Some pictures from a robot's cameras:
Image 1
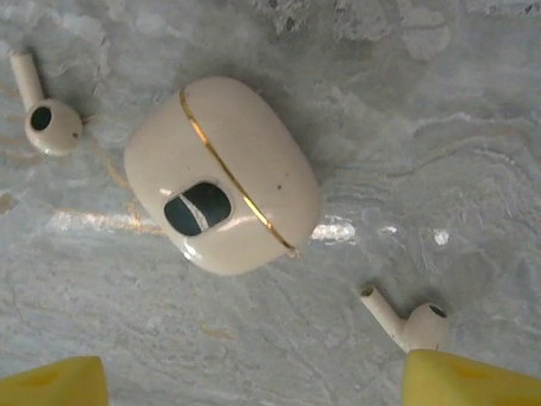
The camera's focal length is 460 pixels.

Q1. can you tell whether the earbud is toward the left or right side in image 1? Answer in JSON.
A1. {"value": "right"}

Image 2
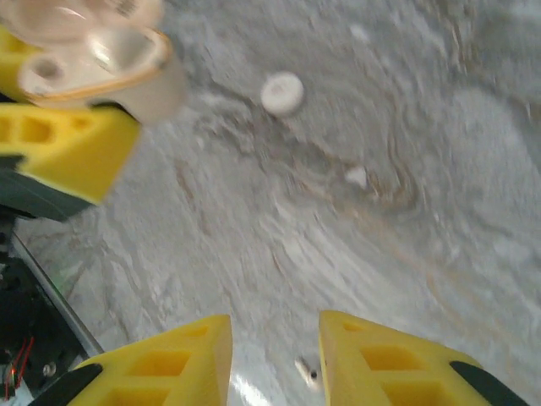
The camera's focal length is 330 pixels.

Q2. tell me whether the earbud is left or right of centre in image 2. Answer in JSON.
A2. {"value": "left"}

